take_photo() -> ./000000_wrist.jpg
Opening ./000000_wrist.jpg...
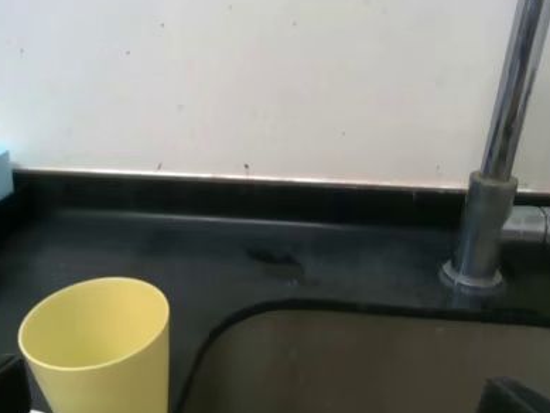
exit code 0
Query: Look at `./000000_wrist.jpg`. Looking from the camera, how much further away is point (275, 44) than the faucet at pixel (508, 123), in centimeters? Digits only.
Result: 9
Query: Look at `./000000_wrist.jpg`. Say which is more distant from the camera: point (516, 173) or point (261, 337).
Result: point (516, 173)
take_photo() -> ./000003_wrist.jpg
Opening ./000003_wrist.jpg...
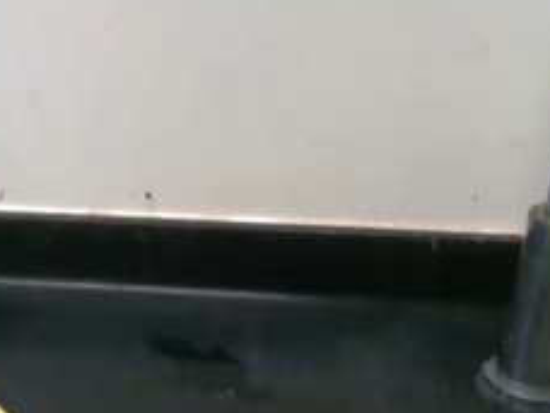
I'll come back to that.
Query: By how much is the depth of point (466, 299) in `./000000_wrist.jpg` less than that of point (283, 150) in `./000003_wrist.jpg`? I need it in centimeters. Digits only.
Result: 10
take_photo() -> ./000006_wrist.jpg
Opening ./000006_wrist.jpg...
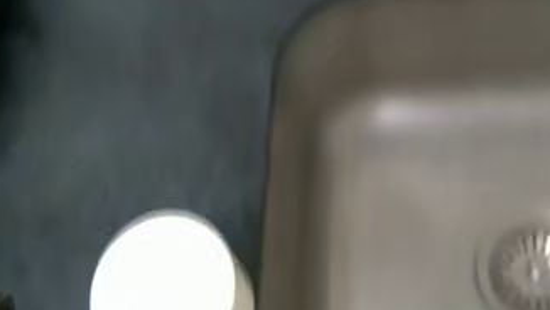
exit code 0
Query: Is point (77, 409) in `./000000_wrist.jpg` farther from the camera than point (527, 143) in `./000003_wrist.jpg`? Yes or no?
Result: no
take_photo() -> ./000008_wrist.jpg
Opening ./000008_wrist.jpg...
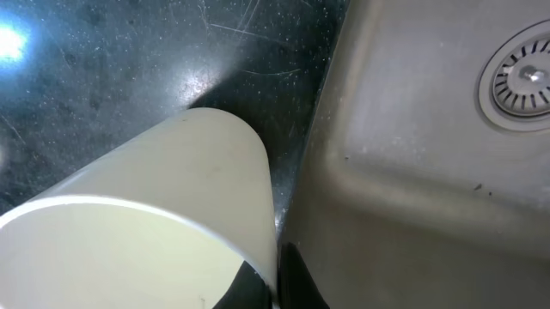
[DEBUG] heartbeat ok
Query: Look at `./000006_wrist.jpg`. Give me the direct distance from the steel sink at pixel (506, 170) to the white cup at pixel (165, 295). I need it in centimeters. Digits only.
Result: 32
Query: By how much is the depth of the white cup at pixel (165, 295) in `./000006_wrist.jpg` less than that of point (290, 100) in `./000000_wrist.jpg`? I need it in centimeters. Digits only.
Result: 21
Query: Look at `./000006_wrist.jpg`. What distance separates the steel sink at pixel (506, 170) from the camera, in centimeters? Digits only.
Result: 47
